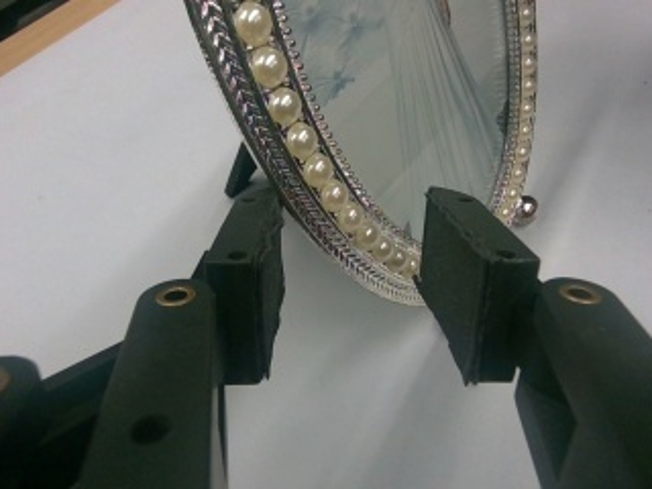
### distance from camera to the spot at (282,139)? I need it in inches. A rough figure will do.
3

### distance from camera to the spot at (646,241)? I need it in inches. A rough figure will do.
7

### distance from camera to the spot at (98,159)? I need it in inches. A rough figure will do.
9

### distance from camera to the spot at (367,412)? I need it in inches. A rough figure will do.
6

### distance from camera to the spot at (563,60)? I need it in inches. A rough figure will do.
10

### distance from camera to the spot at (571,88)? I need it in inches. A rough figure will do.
9

